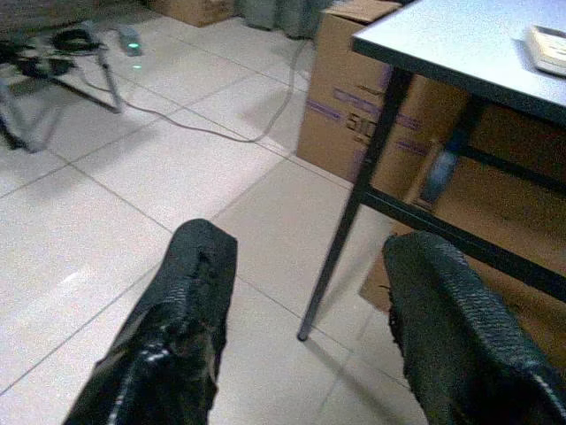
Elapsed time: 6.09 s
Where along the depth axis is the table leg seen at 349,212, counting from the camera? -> around 61.3 centimeters
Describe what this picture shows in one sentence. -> Two dark gripper fingers reach over a pale tiled floor beside a table with dark legs, with cardboard boxes, a cable and some blurry equipment on the floor behind.
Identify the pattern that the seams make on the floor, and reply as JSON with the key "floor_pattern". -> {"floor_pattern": "grid of tiles"}
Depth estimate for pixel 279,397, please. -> around 79.6 centimeters
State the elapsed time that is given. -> 6.09 s
